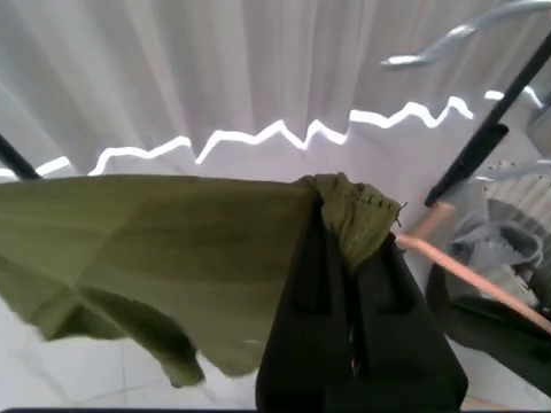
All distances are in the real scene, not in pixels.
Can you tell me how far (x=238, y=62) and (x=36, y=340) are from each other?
1037mm

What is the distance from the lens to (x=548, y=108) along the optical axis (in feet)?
4.792

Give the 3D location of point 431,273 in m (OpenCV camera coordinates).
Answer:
(0.512, 0.220, 1.163)

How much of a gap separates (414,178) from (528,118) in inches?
27.22

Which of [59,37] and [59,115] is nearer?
[59,37]

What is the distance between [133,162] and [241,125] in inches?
17.01

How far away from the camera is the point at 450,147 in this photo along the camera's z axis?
1497 millimetres

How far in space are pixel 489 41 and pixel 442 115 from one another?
36.6 cm

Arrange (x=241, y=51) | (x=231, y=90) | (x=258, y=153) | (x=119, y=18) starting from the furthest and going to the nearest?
(x=258, y=153) → (x=231, y=90) → (x=241, y=51) → (x=119, y=18)

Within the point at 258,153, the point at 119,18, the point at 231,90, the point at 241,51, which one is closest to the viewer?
the point at 119,18

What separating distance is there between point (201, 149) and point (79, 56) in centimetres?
51.0

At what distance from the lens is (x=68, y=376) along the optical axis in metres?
1.104

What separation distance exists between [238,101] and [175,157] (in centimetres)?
34.6

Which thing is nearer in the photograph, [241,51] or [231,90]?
[241,51]

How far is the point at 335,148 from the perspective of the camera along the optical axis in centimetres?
148.7

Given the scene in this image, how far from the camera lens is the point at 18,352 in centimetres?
113.7

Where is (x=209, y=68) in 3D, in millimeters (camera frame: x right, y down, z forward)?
(-200, -430, 1164)

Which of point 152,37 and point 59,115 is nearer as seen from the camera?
point 152,37

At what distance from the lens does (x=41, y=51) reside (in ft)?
3.344

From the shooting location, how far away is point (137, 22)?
0.987 m

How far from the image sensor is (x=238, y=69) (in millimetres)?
1175

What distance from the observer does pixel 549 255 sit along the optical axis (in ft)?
3.318

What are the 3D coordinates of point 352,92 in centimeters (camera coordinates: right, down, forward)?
(28.9, -41.8, 132.8)
